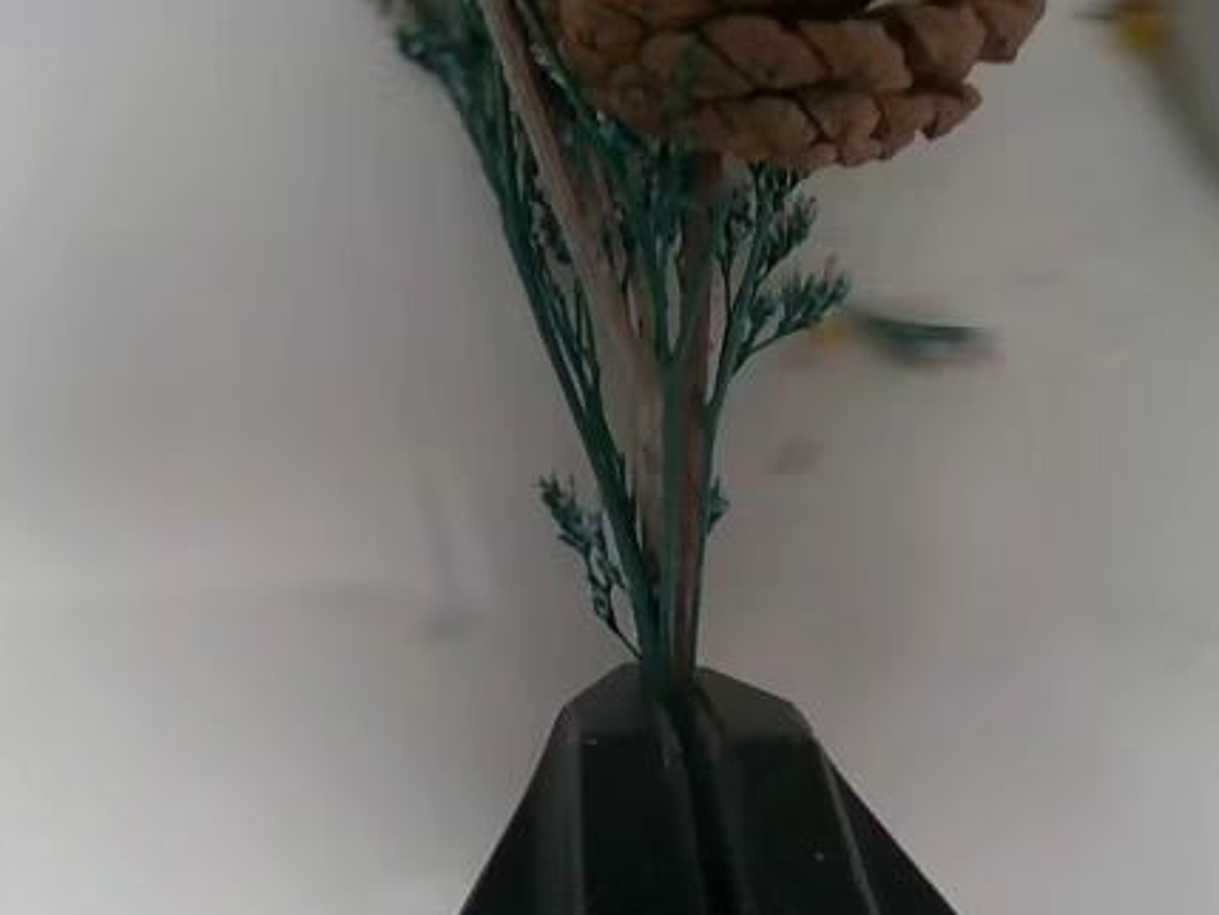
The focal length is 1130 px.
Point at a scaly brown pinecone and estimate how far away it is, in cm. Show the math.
Position in the image: (737, 41)
Endpoints: (561, 51), (1018, 51)
Apparent span = 1018 - 561 = 457 px
Actual span ~ 3.5 cm
Depth = focal length * actual span / apparent span = 1130 * 3.5 / 457 = 8.7 cm
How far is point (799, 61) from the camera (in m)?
0.082
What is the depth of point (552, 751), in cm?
8.2
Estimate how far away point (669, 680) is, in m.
0.092
